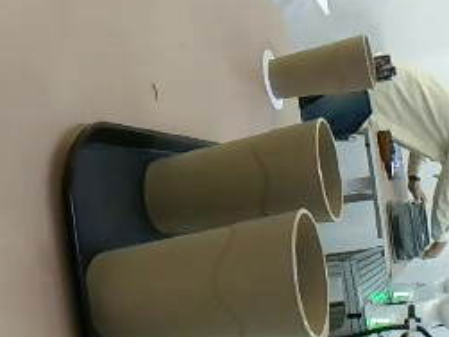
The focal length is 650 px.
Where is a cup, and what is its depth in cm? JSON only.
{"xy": [245, 280], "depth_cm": 38.4}
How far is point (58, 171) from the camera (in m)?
0.43
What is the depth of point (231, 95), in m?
0.84
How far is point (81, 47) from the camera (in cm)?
47.5
